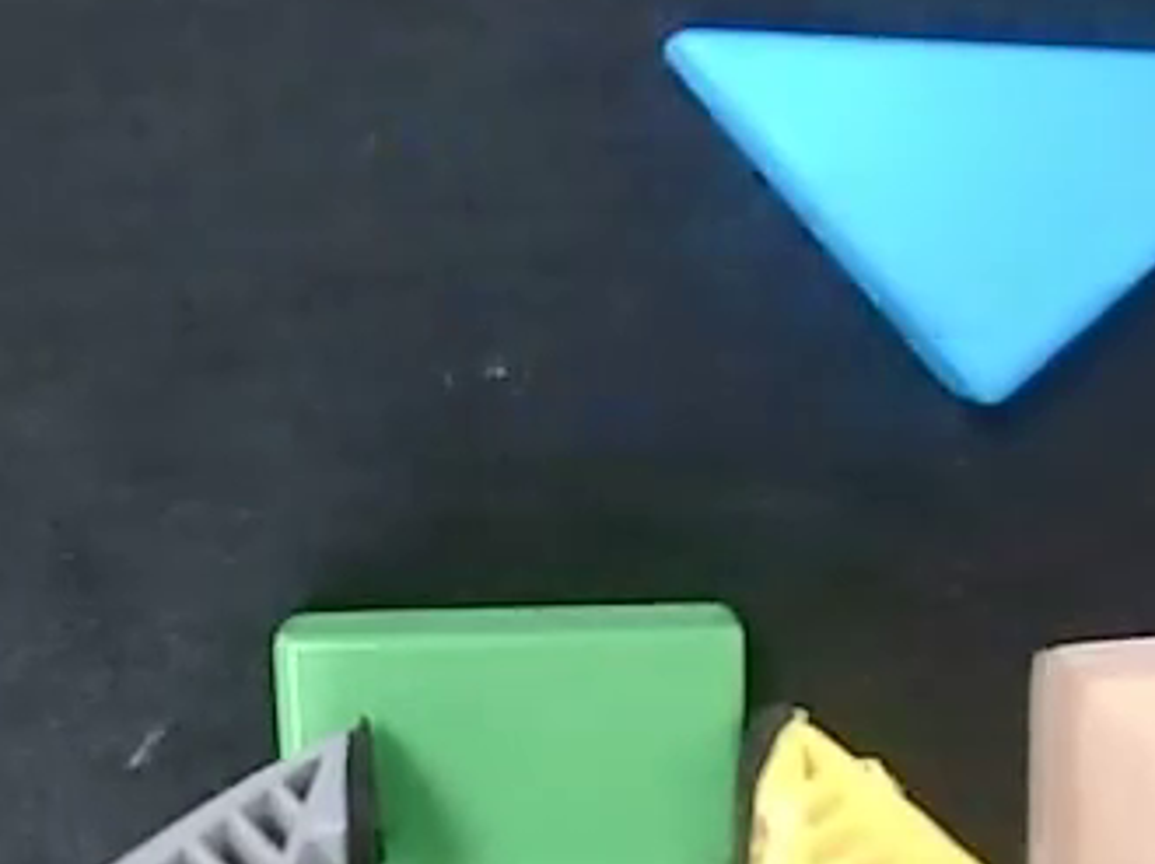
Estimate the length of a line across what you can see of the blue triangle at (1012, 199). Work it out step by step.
Physical size: about 2.4 cm
Endpoints: (1003, 401), (1020, 45)
Apparent size = sqrt((1020 - 1003)^2 + (401 - 45)^2) = 356 px
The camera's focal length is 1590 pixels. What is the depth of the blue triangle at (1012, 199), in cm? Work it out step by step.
Depth = focal length * physical size / apparent size = 1590 * 2.4 / 356 = 10.7 cm
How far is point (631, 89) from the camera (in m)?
0.11
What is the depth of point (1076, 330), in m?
0.11
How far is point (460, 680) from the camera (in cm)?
11.6
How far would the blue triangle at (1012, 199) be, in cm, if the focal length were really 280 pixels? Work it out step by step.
Depth = focal length * physical size / apparent size = 280 * 2.4 / 356 = 1.9 cm
